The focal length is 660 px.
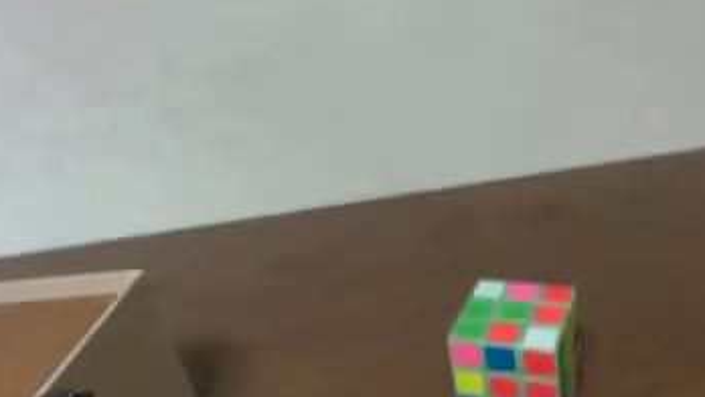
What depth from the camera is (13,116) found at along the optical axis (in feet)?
2.055

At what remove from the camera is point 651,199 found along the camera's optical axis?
52.3 centimetres

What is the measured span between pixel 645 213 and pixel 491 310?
23.5 centimetres

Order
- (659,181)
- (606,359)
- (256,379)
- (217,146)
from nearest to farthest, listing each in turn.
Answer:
(606,359), (256,379), (659,181), (217,146)

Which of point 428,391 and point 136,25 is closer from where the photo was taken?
point 428,391

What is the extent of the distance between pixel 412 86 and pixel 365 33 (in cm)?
6.2

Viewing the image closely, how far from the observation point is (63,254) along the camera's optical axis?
0.667m

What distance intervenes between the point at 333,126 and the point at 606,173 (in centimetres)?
25.4

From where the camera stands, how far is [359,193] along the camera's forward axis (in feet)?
2.096

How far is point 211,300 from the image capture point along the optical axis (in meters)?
0.522

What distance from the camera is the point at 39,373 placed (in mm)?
411

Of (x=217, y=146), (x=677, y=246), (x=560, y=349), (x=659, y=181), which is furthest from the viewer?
(x=217, y=146)

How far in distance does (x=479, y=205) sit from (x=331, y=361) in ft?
0.730

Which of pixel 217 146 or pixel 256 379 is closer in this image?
pixel 256 379

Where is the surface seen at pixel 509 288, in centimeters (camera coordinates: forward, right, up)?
(35.1, 8.6, -4.9)

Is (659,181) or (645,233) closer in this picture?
(645,233)

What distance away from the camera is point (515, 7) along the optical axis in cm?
55.2

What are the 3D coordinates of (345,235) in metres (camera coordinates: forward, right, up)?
(0.580, -0.005, -0.033)

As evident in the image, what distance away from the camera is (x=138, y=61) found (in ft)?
1.955

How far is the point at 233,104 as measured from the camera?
60.8cm

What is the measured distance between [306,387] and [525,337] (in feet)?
0.495

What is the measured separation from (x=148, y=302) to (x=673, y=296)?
1.040ft

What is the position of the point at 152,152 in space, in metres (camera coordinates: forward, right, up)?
(0.634, -0.185, 0.043)
